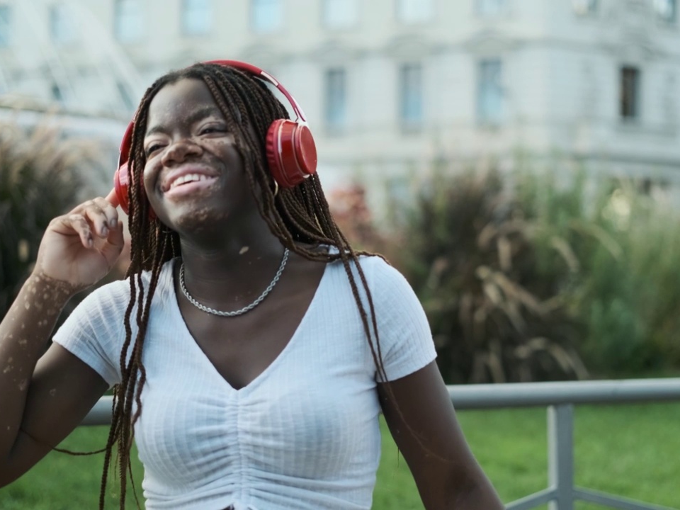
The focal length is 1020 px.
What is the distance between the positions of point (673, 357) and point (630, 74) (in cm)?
2526

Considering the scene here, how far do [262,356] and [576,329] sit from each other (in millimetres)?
6389

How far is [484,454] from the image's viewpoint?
17.7 ft

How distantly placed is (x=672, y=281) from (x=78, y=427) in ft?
24.5

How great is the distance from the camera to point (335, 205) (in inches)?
331

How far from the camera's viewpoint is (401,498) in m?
2.82

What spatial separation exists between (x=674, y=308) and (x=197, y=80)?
308 inches

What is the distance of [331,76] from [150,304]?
3145cm

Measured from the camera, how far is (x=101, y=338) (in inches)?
63.7

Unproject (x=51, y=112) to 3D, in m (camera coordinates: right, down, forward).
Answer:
(-1.91, -0.94, 6.80)

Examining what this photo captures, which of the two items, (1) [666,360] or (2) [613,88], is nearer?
(1) [666,360]

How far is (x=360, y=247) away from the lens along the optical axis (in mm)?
7257

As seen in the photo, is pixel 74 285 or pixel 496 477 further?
pixel 496 477

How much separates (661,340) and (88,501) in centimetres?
702

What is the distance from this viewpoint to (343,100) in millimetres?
32407

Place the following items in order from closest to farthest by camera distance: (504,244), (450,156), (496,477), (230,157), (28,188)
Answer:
(230,157) → (496,477) → (28,188) → (504,244) → (450,156)

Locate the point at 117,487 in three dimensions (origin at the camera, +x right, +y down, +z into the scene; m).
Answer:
(-0.46, 0.49, 2.14)

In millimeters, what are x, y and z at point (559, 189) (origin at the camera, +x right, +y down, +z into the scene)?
(1853, -554, 8626)

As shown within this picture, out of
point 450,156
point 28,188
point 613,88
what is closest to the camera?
point 28,188

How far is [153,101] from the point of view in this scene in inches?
61.5

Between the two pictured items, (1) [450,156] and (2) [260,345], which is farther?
(1) [450,156]

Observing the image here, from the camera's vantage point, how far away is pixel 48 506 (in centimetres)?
221

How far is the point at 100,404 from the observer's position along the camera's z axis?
190cm
